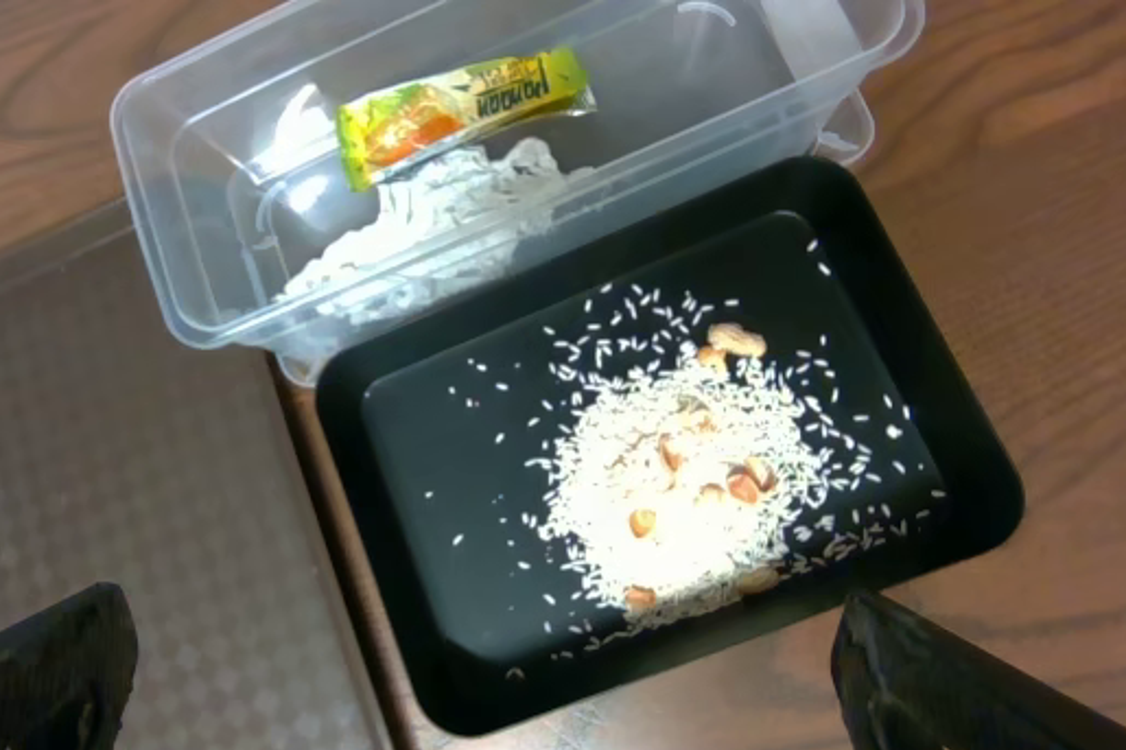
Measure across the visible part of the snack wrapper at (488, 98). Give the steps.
True size ≈ 13.2 cm
Opposite edges: (342, 150), (580, 67)
Size in pixels = √((580 - 342)² + (150 - 67)²) = 252 px
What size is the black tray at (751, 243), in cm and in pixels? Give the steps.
True size ≈ 27.5 cm
Opposite edges: (367, 549), (939, 336)
Size in pixels = √((939 - 367)² + (549 - 336)²) = 610 px
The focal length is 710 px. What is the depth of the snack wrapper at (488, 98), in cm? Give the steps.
Depth = focal length · true size / size in pixels = 710 · 13.2 / 252 = 37.2 cm
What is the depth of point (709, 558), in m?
0.337
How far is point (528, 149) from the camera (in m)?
0.371
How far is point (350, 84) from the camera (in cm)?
35.7
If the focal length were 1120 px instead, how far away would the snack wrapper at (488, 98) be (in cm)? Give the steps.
Depth = focal length · true size / size in pixels = 1120 · 13.2 / 252 = 58.7 cm
